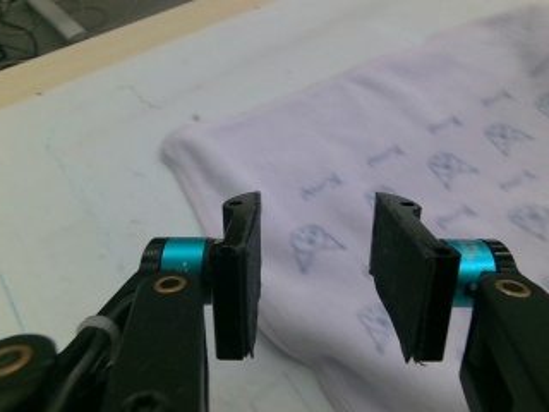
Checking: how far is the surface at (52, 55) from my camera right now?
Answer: 0.318 m.
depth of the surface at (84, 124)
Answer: 0.263 m.
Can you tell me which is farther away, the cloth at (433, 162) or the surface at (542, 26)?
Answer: The surface at (542, 26).
